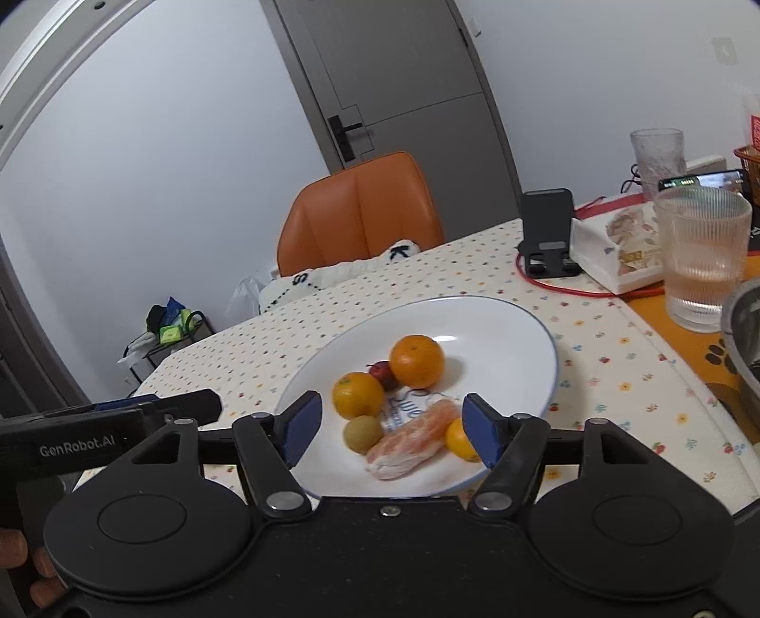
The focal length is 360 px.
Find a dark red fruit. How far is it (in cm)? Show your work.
Location: (381, 372)
Edge pixels: (376, 363), (389, 390)
Apparent size = √((389 - 376)² + (390 - 363)²) = 30 px
True size ≈ 2.5 cm
Depth = focal length · true size / apparent size = 360 · 2.5 / 30 = 30.0 cm
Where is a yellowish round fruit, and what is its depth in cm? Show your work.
Location: (357, 393)
Edge pixels: (332, 398), (383, 391)
Apparent size = √((383 - 332)² + (398 - 391)²) = 51 px
True size ≈ 3.8 cm
Depth = focal length · true size / apparent size = 360 · 3.8 / 51 = 26.8 cm
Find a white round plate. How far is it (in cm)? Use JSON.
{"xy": [499, 351], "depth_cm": 26.1}
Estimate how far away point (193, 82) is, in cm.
132.9
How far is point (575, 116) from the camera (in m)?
0.908
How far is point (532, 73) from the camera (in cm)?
102.2
